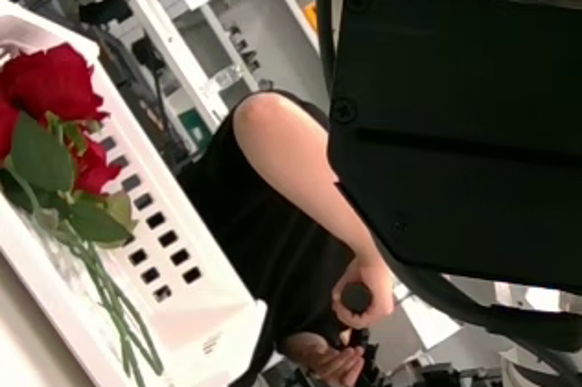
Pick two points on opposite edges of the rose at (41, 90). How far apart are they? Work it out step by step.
Physical size: about 6.8 cm
Edges: (8, 99), (90, 79)
Size in the image = sqrt((90 - 8)^2 + (99 - 79)^2) = 84 px
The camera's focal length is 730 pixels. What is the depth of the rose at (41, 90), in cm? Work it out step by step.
Depth = focal length * physical size / size in the image = 730 * 6.8 / 84 = 59.1 cm
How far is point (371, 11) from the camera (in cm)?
12.2
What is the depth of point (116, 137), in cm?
80.8
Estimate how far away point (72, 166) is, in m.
0.62
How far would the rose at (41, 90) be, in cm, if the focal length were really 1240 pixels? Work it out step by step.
Depth = focal length * physical size / size in the image = 1240 * 6.8 / 84 = 100.4 cm
